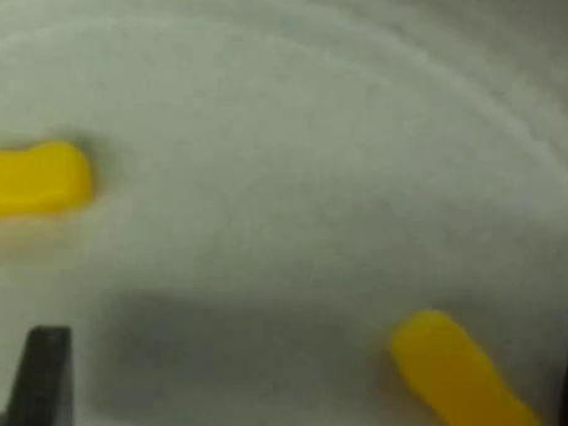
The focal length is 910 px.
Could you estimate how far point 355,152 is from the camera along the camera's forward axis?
0.582ft

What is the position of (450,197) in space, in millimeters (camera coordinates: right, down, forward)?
(30, -3, 177)

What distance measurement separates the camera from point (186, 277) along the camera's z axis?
17.5cm

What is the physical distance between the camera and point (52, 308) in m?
0.173

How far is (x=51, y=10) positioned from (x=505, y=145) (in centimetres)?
9.0

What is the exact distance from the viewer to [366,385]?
0.570ft

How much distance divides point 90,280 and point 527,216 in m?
0.082

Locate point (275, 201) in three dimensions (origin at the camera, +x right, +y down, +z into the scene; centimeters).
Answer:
(-0.2, -0.2, 17.6)

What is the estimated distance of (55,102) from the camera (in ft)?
0.579

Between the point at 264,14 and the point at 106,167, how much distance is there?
0.139ft

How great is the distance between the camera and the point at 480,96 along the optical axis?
178 mm

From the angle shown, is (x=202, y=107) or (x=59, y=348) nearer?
(x=59, y=348)

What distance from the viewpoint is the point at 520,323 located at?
0.575 feet

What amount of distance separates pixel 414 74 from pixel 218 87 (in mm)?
37

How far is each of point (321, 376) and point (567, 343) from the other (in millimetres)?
44

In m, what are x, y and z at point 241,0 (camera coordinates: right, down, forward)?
(-0.009, -0.041, 0.178)

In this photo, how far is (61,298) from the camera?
0.174 metres

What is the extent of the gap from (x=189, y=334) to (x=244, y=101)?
0.046 m

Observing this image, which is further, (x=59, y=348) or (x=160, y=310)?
(x=160, y=310)

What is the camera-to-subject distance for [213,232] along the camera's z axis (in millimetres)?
175
